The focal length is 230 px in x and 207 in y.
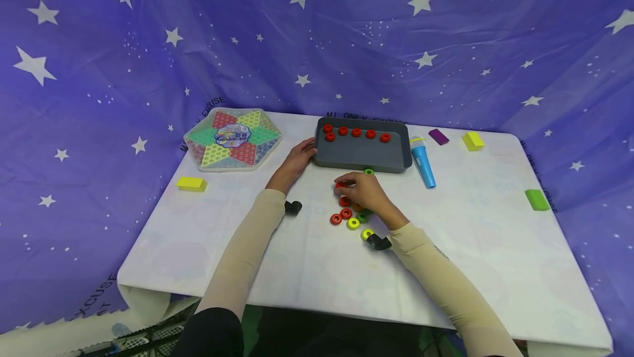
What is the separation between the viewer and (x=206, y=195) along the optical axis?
0.579 m

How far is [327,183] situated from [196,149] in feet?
1.279

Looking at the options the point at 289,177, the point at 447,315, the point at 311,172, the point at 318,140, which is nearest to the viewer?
the point at 447,315

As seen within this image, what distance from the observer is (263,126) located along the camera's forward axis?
702mm

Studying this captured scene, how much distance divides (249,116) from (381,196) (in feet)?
1.644

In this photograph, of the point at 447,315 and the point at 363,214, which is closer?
the point at 447,315

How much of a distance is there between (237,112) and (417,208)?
629 mm

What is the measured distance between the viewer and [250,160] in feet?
2.085

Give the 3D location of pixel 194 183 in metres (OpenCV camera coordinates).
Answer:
(-0.304, 0.013, 0.567)

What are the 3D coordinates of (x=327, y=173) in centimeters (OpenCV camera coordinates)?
(3.2, -1.6, 62.4)

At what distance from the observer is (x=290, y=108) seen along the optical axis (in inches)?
31.49

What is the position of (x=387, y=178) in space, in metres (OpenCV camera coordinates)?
(0.195, -0.001, 0.621)

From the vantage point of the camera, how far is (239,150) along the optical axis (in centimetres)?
65.0

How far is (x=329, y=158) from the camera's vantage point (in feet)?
2.118

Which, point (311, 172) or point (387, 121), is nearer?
point (311, 172)

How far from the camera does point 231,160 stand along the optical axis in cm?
63.4

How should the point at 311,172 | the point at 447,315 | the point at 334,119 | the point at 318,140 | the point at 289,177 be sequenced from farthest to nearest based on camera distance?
the point at 334,119 > the point at 318,140 > the point at 311,172 > the point at 289,177 > the point at 447,315

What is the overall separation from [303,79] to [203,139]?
1.162ft

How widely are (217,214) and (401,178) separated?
488mm

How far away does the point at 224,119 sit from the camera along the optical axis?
0.715m

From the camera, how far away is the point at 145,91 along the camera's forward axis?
20.02 inches

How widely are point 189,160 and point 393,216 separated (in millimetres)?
558

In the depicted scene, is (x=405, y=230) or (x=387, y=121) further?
(x=387, y=121)
